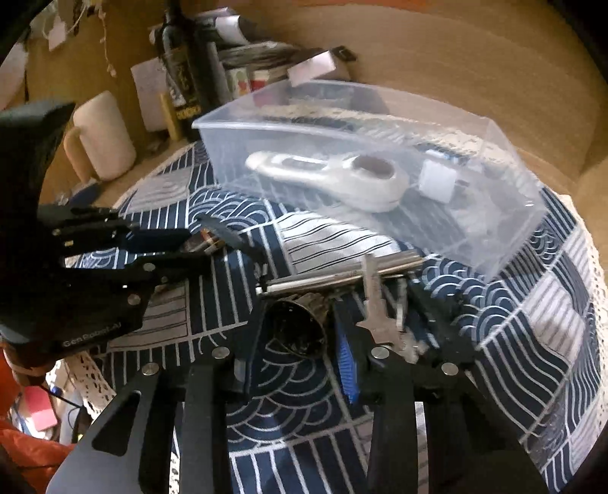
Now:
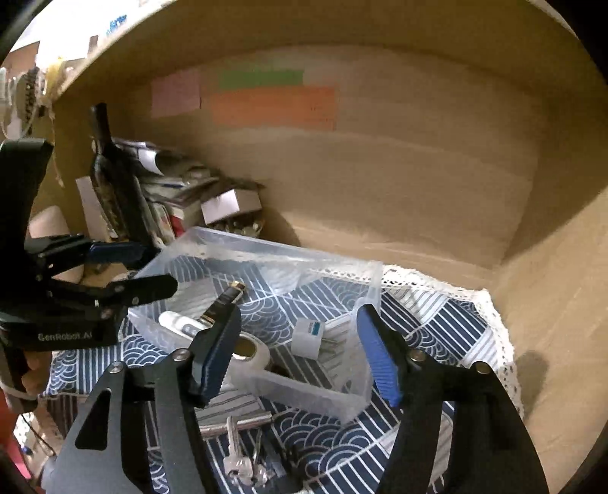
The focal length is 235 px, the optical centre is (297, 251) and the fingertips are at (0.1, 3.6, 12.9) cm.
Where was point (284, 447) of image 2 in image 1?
[436, 303]
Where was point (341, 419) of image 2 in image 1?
[485, 274]
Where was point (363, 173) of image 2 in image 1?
[454, 55]
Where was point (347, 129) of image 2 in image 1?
[436, 11]
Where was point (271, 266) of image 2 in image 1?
[370, 127]
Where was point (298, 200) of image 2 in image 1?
[391, 74]
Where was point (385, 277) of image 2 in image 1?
[485, 153]
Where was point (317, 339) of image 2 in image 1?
[452, 176]
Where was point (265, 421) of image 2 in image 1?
[415, 262]
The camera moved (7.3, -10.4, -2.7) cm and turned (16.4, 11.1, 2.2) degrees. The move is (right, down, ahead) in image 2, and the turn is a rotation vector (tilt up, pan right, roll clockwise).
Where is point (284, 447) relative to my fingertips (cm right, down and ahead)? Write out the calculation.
Same point in image 1: (436, 303)
Lens distortion: too large to triangulate
Depth ≈ 15.2 cm
Right of the camera ≈ -1.1 cm
Down from the camera ≈ 17.2 cm
Offset = (right, down, depth) - fingertips = (-1.1, 17.2, 15.2) - (0.1, 3.6, 12.9) = (-1.2, 13.6, 2.3) cm
Between the fingers? no
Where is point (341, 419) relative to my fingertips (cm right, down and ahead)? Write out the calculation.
Same point in image 1: (485, 274)
Lens distortion: too large to triangulate
Depth ≈ 17.1 cm
Right of the camera ≈ 3.9 cm
Down from the camera ≈ 15.3 cm
Offset = (right, down, depth) - fingertips = (3.9, 15.3, 17.1) - (0.1, 3.6, 12.9) = (3.8, 11.7, 4.2) cm
Between the fingers? no
